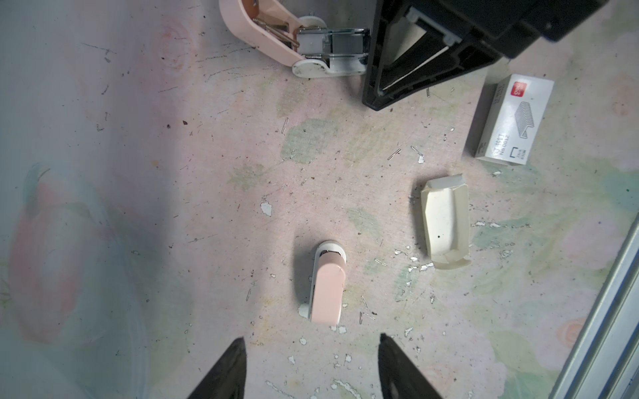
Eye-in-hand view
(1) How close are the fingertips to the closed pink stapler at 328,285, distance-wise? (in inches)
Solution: 3.4 inches
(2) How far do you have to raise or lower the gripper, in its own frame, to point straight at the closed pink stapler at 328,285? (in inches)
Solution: 1.5 inches down
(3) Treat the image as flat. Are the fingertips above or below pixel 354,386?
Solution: above
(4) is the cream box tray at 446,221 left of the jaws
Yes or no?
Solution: no
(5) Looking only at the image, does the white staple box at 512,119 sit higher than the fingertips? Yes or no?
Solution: yes
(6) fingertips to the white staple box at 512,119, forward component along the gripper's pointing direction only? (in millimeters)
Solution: 112 millimeters
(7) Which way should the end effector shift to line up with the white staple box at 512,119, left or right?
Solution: right
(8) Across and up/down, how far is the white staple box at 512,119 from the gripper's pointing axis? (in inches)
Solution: 5.8 inches right / 2.9 inches up
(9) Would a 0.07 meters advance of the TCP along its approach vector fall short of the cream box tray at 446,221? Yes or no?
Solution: yes
